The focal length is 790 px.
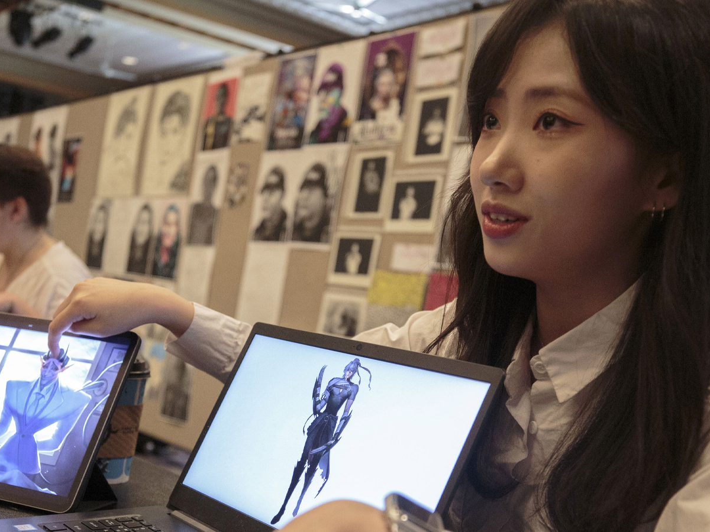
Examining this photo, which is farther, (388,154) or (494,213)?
(388,154)

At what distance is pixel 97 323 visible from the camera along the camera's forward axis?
2.80ft

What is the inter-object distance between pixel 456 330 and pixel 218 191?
2.16m

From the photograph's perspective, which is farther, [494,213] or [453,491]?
[494,213]

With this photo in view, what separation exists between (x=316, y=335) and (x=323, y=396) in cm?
7

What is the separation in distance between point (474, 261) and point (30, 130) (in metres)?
3.88

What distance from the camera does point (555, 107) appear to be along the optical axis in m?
0.72

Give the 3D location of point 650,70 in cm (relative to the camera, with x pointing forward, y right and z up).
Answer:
(69, 24, 16)

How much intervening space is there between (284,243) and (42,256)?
844 mm

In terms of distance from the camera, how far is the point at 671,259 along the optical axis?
2.27ft

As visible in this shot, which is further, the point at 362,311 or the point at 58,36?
the point at 58,36

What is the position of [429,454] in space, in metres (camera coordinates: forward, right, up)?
(0.65, 0.06, -0.15)

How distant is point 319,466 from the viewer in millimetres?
694

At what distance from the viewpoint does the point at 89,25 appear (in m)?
6.71

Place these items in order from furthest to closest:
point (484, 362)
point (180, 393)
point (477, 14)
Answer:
point (180, 393)
point (477, 14)
point (484, 362)

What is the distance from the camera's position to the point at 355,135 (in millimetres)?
2549

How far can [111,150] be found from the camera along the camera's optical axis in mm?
3534

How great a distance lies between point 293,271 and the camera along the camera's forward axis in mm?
2676

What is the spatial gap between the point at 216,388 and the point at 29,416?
2.04 metres

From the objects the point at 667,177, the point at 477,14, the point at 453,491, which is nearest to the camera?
the point at 453,491

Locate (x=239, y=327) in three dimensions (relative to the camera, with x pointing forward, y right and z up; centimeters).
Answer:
(102, -15, -8)

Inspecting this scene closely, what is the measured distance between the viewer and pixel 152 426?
10.2ft

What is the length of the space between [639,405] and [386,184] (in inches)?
72.2
